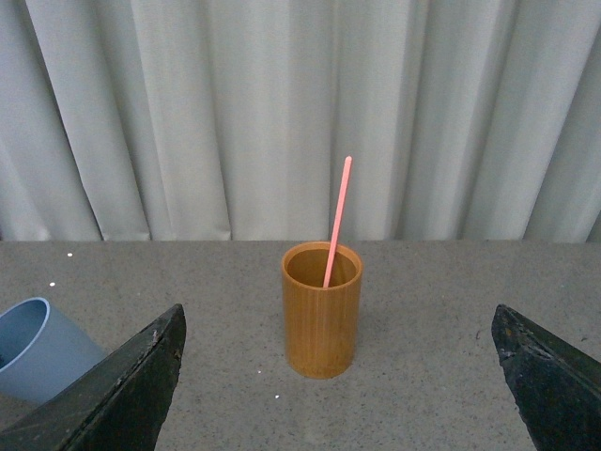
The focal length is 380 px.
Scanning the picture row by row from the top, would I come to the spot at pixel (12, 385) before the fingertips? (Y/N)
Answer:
N
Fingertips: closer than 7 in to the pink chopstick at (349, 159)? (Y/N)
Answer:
N
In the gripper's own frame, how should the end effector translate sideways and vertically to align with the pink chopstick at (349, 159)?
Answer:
right 1.7 in, then down 2.5 in
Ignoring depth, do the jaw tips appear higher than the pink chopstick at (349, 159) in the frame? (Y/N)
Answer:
N
